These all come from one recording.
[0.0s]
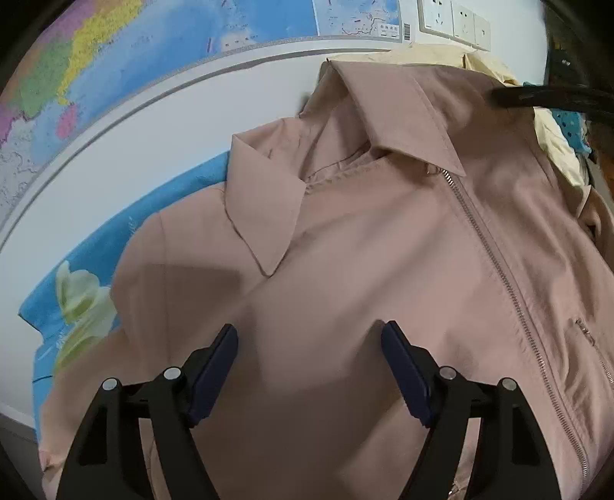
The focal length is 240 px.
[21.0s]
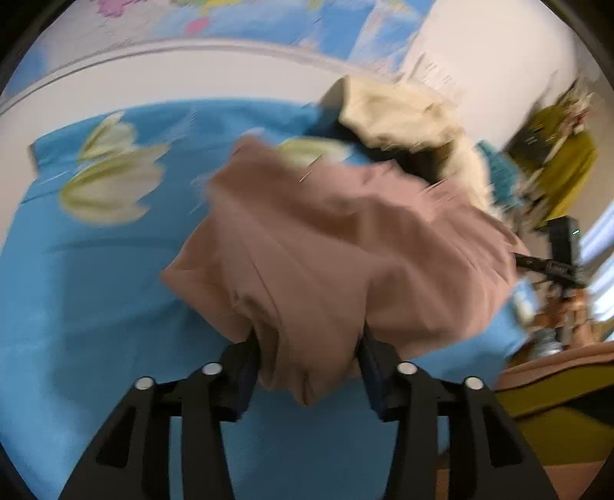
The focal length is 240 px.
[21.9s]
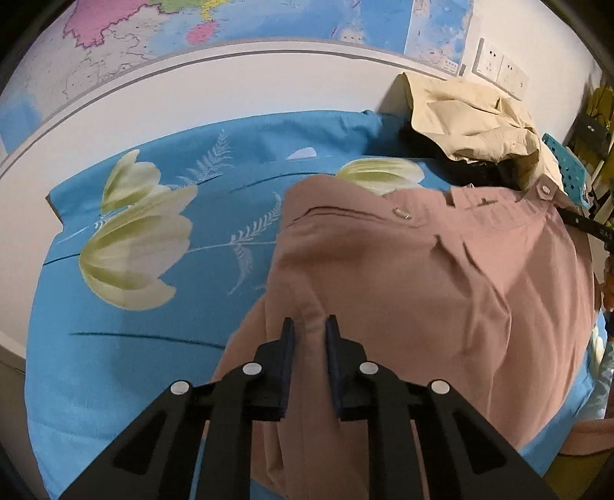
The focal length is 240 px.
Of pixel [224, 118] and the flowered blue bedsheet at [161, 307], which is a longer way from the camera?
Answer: Pixel [224, 118].
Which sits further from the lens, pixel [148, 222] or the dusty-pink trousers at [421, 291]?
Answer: Pixel [148, 222].
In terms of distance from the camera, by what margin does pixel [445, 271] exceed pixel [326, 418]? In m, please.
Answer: 0.064 metres.
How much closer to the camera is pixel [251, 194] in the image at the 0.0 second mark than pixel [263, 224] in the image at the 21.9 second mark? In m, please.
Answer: 0.048 metres.
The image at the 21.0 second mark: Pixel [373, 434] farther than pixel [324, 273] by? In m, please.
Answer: 0.032 metres.
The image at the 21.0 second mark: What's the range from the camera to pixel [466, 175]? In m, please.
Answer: 0.370 metres.
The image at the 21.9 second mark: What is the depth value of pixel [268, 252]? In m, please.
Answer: 0.192 metres.
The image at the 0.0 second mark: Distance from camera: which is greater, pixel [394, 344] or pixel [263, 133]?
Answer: Pixel [263, 133].
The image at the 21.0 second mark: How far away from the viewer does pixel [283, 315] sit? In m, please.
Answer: 0.094 metres.
